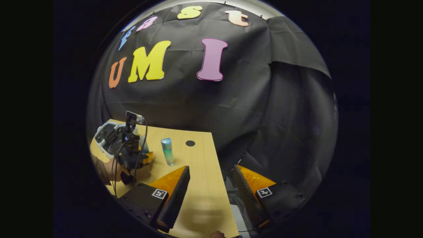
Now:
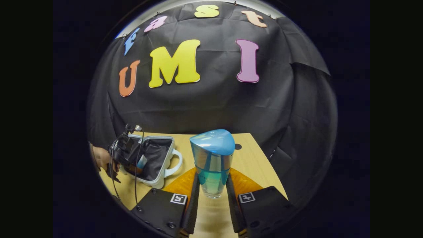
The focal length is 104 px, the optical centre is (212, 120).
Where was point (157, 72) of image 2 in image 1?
[134, 69]
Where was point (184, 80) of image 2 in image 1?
[152, 77]
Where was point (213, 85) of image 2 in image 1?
[175, 83]
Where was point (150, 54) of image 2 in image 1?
[133, 53]
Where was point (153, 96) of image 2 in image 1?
[130, 90]
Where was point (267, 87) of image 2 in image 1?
[233, 87]
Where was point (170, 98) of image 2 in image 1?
[140, 93]
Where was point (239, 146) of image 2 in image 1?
[192, 143]
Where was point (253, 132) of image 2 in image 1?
[214, 131]
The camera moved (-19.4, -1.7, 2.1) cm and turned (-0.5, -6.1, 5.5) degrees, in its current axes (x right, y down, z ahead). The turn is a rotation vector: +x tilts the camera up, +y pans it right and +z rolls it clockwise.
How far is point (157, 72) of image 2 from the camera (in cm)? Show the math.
Same point in image 1: (134, 69)
Lens distortion: too large to triangulate
Depth ~ 54.8 cm
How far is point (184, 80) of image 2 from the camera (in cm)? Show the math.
Same point in image 1: (152, 77)
Lens distortion: too large to triangulate
Depth ~ 55.9 cm
